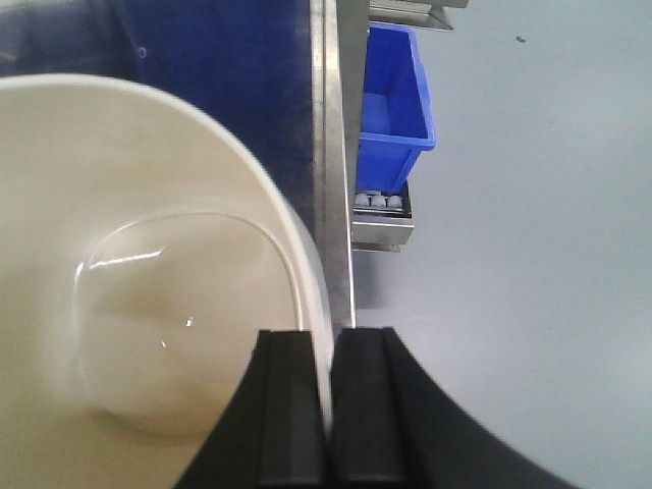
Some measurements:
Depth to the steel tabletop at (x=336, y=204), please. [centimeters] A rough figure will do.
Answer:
It's roughly 36 cm from the lens.
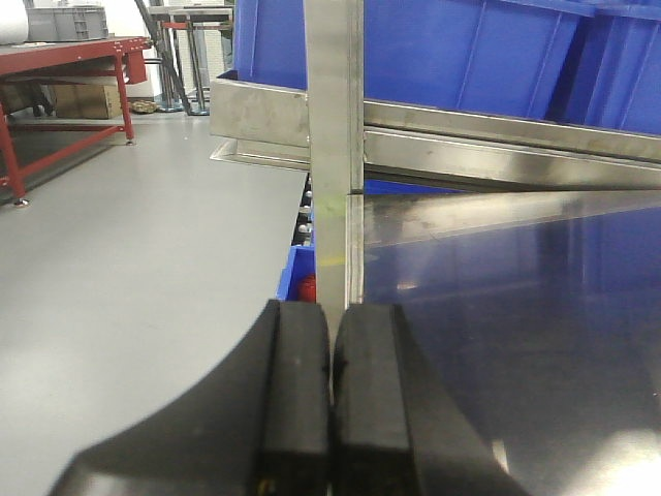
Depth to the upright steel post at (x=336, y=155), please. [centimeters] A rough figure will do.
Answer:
It's roughly 60 cm from the lens.
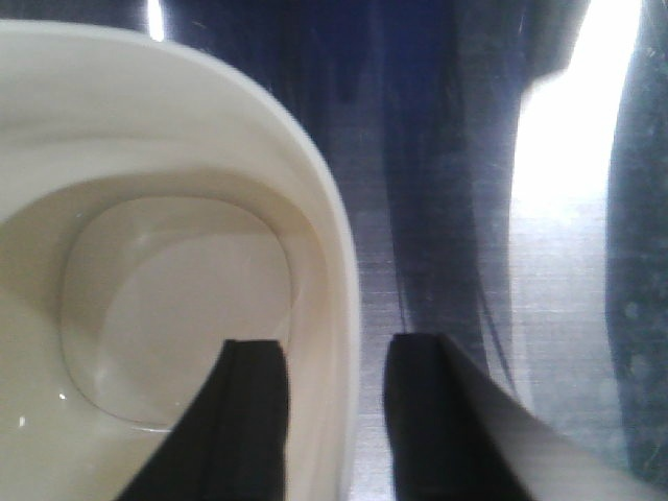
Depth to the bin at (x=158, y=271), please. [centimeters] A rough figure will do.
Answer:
It's roughly 21 cm from the lens.
